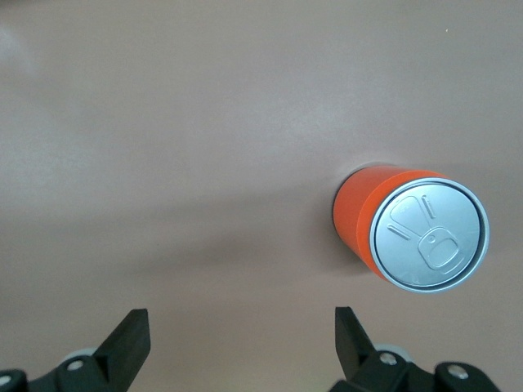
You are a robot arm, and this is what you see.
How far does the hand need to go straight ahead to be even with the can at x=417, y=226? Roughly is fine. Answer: Approximately 10 in.
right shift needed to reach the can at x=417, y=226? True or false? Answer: True
